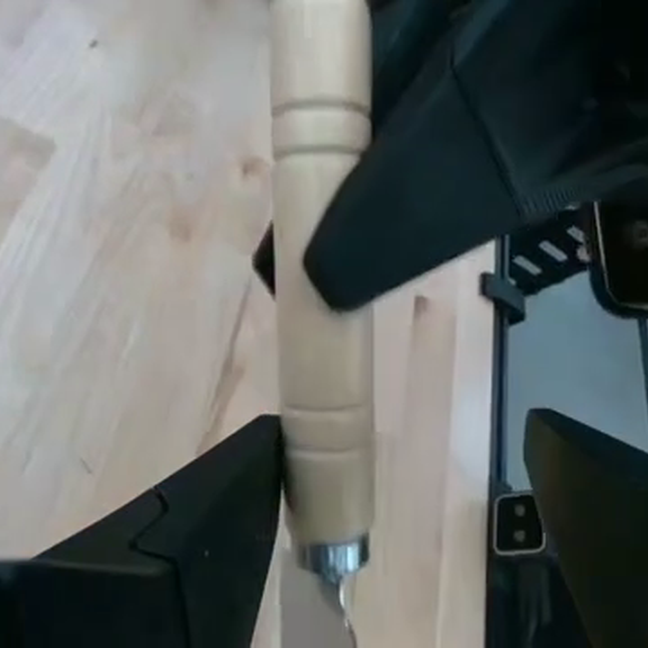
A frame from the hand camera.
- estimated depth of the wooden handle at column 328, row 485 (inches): 3.9
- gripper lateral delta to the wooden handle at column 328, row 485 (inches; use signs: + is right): -0.5
